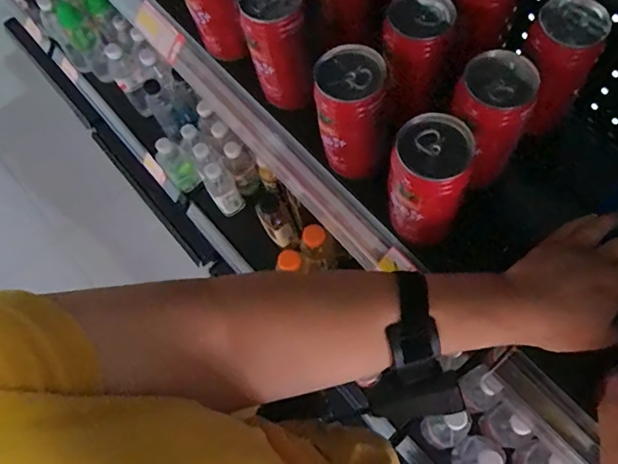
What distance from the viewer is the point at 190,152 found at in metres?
1.142

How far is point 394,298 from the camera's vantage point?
0.363 metres

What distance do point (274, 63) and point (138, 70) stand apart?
949mm

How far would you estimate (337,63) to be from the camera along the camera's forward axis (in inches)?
15.37

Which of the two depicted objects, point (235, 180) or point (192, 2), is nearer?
point (192, 2)

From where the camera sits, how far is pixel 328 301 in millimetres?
355

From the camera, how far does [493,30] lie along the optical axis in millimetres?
449

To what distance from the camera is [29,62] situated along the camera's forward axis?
8.280 ft

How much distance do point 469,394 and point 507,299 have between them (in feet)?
1.509

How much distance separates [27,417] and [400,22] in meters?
0.383

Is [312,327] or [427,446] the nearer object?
[312,327]

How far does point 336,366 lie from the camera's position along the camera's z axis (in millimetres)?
361

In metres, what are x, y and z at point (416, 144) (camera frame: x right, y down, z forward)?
(0.081, -0.066, 0.360)

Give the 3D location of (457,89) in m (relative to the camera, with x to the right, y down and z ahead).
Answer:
(0.120, -0.114, 0.379)

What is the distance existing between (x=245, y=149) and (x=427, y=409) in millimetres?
800

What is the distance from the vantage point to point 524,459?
755mm

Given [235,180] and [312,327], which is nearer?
[312,327]

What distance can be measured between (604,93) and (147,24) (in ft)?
1.776

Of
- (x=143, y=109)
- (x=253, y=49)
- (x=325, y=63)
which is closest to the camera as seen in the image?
(x=325, y=63)

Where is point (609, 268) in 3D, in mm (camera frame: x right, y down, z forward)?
(242, 30, 373)

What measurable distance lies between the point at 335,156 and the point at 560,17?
22.9cm

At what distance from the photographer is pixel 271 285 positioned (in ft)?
1.160

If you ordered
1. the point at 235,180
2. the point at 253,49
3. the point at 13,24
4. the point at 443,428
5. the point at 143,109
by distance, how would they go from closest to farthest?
the point at 253,49 → the point at 443,428 → the point at 235,180 → the point at 143,109 → the point at 13,24
